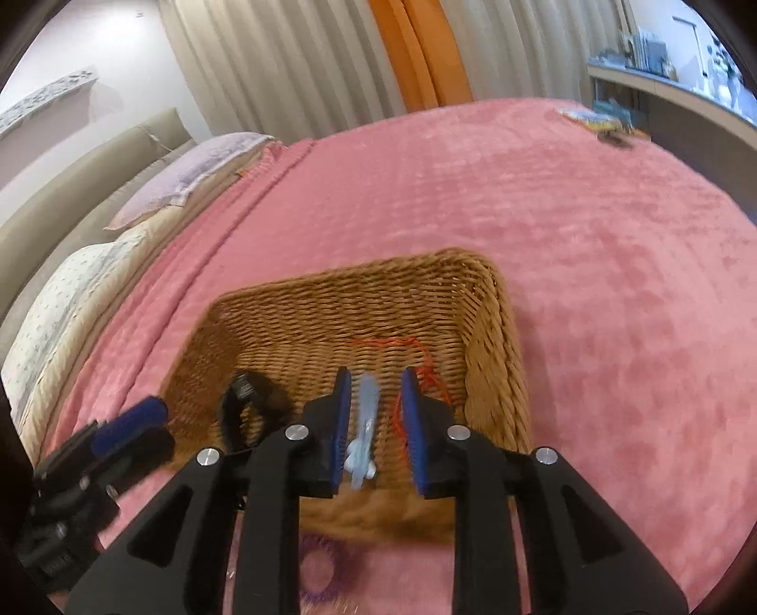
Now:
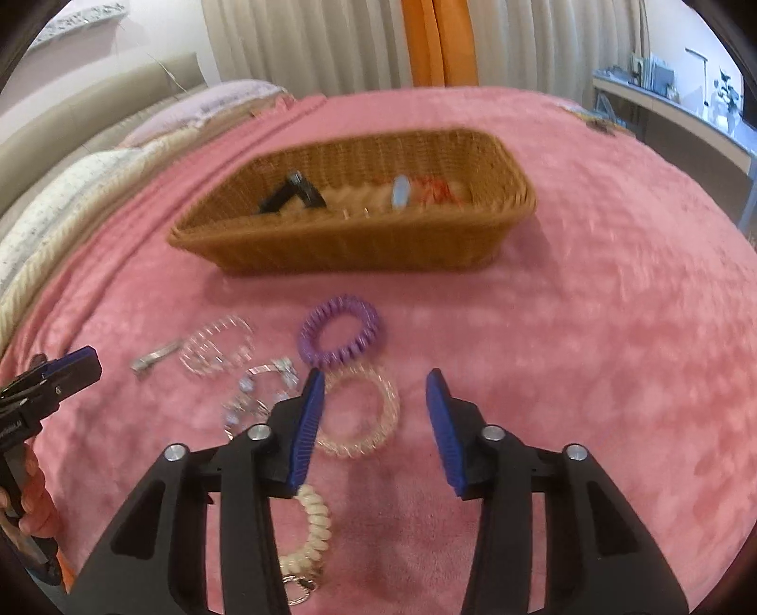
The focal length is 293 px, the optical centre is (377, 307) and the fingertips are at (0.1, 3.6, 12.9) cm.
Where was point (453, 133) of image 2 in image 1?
[438, 262]
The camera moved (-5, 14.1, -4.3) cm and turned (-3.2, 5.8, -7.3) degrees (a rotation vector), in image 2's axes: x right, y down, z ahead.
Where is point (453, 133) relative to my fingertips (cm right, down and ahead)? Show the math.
In image 1: (438, 262)
Lens distortion: too large to triangulate
Depth by eye ≈ 25.7 cm
Right of the camera ≈ 7.9 cm
Down from the camera ≈ -18.0 cm
From the fingertips = (right, down, depth) - fingertips = (7.9, -18.0, 25.7) - (0.1, 3.6, 12.9) = (7.8, -21.6, 12.8) cm
Is that point where the fingertips would close? no
